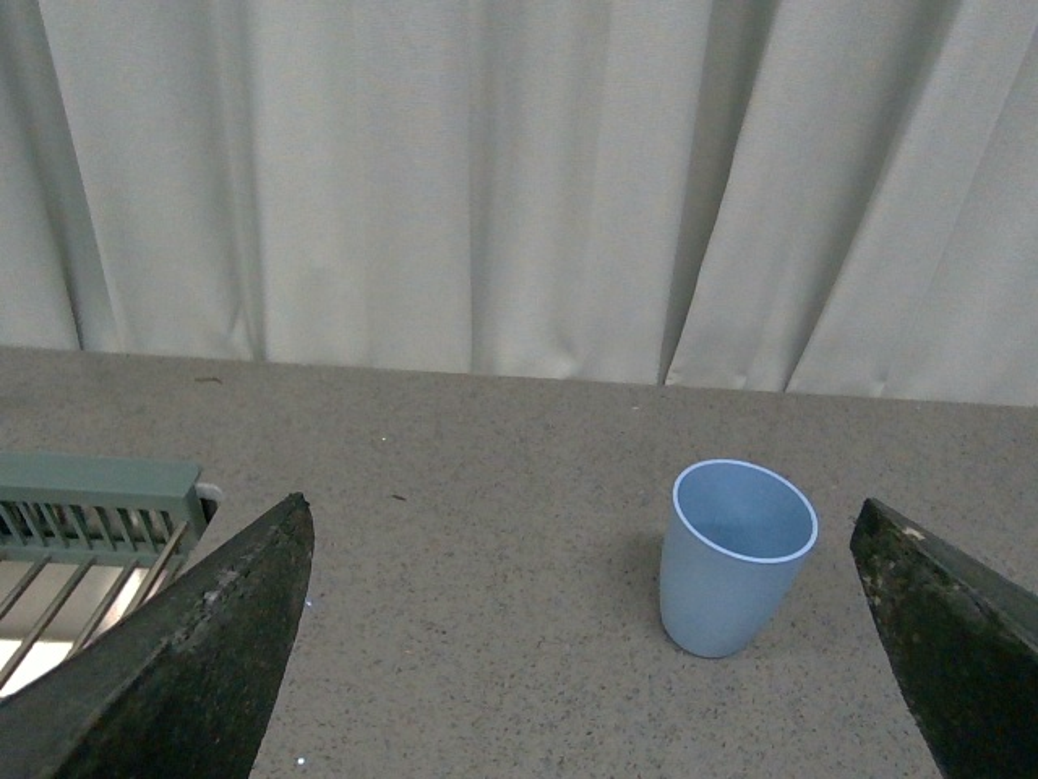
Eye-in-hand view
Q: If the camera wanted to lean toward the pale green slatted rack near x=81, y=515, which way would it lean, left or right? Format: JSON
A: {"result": "left"}
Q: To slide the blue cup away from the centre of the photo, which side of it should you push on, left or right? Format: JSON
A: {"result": "left"}
